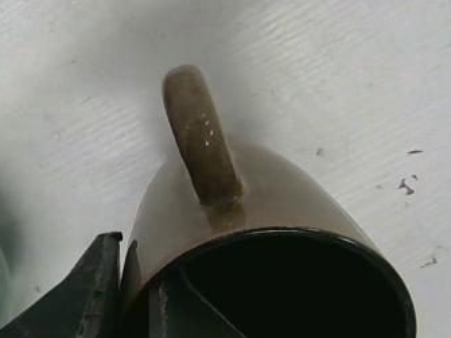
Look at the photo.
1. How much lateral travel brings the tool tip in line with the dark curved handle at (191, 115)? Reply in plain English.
Lining my fingers up with the dark curved handle at (191, 115) takes a sideways move of 1.2 cm to the right.
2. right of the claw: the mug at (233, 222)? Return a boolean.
true
